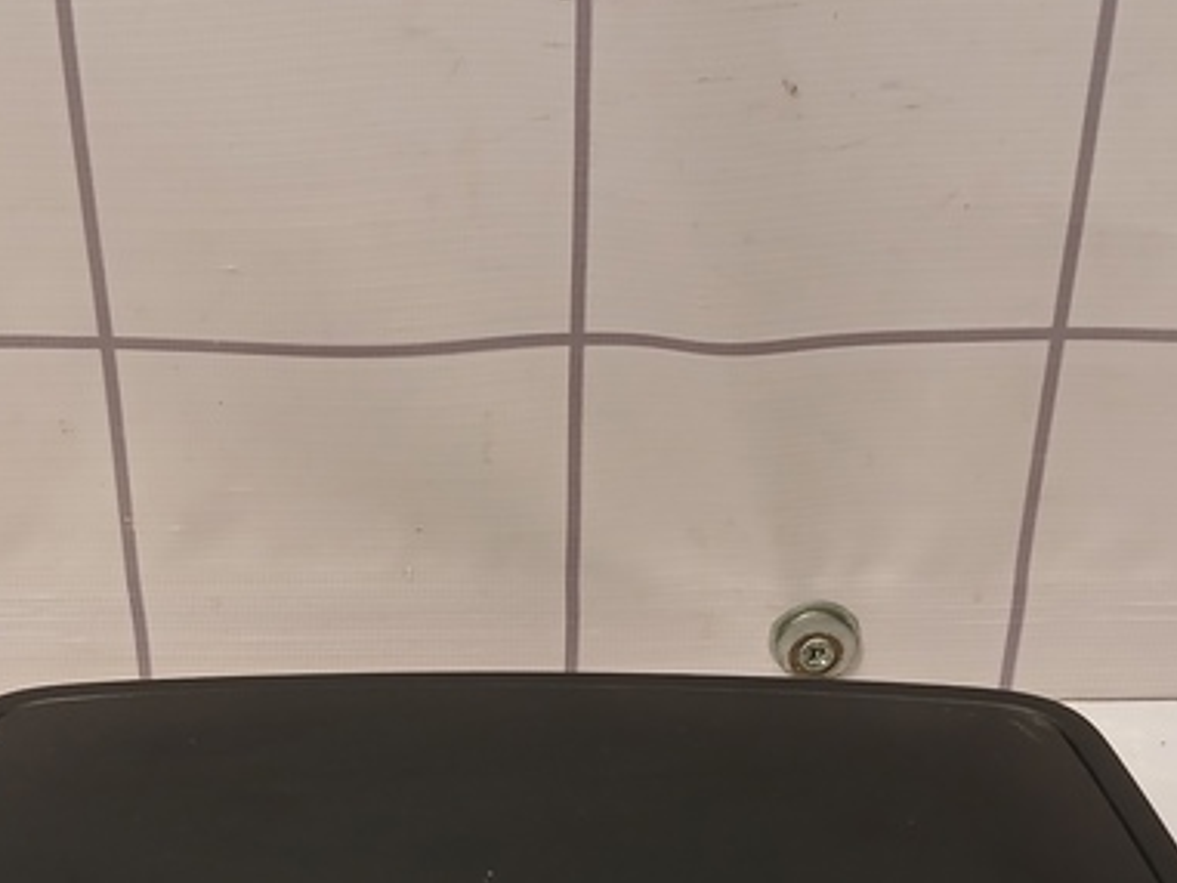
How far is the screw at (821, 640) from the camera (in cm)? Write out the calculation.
Edges: (769, 642), (861, 641)
Real size ≈ 2.1 cm
Size in pixels = √((861 − 769)² + (642 − 641)²) = 92 px
Focal length ≈ 2470 px
Distance from the camera = focal length × real size ÷ size in pixels = 2470 × 2.1 ÷ 92 = 56.4 cm
